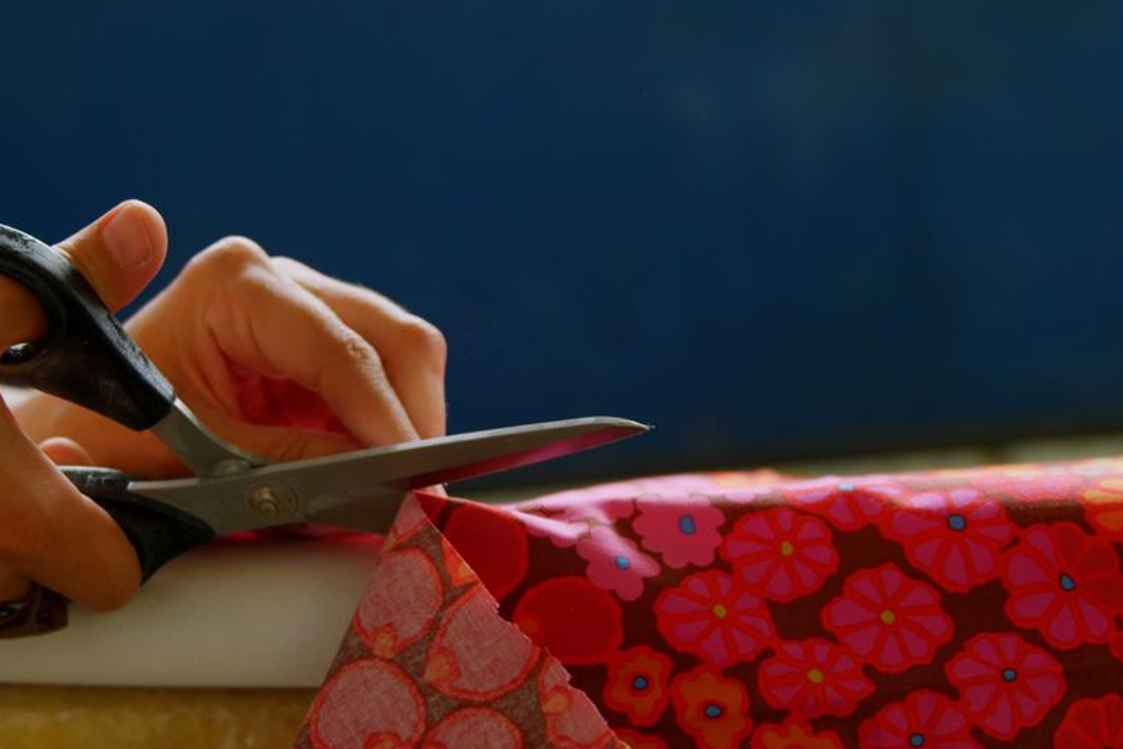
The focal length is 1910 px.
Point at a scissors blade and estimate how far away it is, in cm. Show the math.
Location: (376, 474)
Edges: (132, 492), (645, 427)
Apparent size = sqrt((645 - 132)^2 + (492 - 427)^2) = 517 px
True size: about 13.8 cm
Distance = focal length * true size / apparent size = 1910 * 13.8 / 517 = 51.0 cm
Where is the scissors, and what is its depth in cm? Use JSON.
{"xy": [221, 469], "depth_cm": 52.2}
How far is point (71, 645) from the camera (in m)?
0.520
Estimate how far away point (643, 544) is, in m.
0.484
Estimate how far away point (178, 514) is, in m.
0.524
